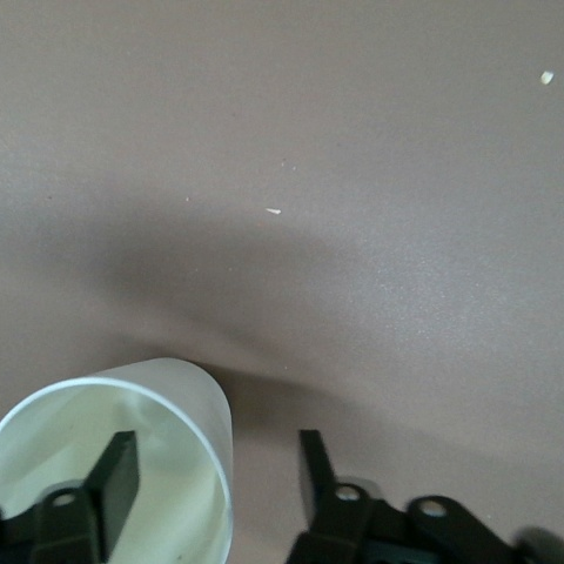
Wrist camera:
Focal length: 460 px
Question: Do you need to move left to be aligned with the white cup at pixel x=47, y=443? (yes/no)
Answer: Yes

